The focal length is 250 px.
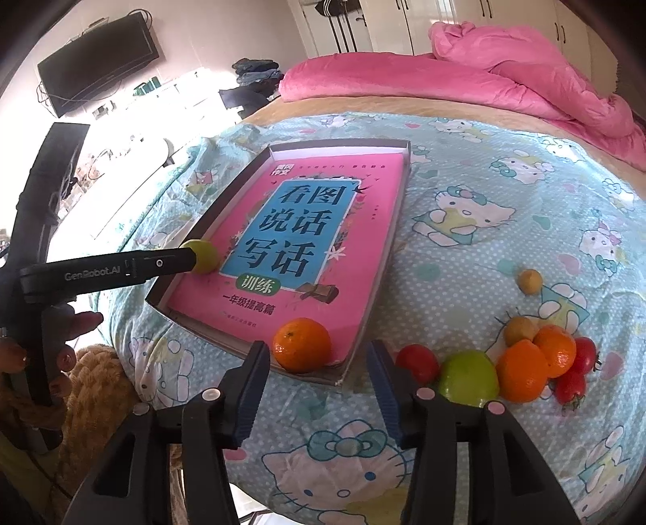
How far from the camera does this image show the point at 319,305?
19.9 cm

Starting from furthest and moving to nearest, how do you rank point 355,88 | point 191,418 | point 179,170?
point 355,88 → point 179,170 → point 191,418

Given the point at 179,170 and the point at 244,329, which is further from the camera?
the point at 179,170

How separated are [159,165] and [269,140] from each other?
0.93 m

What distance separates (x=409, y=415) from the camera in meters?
0.07

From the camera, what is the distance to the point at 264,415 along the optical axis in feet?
0.53

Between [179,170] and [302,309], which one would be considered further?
[179,170]

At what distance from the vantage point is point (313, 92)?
624 millimetres

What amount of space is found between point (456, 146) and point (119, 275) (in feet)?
1.44

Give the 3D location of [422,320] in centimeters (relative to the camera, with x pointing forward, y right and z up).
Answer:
(17.7, 7.8, -2.9)

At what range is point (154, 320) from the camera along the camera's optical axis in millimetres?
243

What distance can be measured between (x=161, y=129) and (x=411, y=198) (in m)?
1.40

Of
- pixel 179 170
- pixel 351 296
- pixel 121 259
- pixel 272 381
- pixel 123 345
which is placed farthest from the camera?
pixel 179 170

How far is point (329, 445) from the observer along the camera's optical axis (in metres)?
0.14

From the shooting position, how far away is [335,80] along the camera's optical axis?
57.4cm

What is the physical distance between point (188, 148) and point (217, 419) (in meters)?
0.71

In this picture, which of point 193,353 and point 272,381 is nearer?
point 272,381

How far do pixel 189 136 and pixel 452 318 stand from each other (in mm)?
1506

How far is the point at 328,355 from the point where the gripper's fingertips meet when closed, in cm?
3.0

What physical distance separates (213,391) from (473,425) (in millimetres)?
91

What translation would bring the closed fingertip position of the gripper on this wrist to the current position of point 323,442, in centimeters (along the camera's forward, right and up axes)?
(1.3, 0.1, -7.2)

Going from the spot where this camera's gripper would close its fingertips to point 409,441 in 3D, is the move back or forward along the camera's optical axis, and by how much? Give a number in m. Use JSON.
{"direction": "back", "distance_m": 0.066}

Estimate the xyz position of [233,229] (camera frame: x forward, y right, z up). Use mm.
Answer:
(289, -107, 66)

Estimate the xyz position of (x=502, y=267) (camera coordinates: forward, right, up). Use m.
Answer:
(0.181, 0.165, 0.014)

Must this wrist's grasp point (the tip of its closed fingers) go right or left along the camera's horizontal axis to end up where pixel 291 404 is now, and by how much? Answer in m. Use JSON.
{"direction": "left", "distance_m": 0.022}

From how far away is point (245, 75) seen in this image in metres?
1.47

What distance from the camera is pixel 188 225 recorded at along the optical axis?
33.6 centimetres
